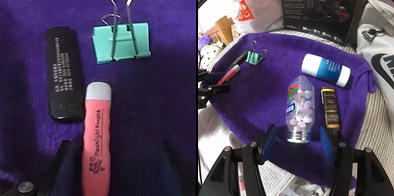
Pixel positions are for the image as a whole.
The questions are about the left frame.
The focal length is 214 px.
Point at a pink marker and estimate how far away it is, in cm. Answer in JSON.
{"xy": [97, 150], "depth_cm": 11.9}
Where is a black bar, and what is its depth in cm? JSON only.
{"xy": [63, 72], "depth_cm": 14.2}
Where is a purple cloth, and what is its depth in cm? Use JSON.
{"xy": [189, 93], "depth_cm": 15.4}
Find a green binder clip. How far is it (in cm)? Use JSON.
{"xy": [122, 44], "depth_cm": 15.7}
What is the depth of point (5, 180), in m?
0.088
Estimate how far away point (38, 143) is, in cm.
12.8
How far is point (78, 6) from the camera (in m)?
0.178
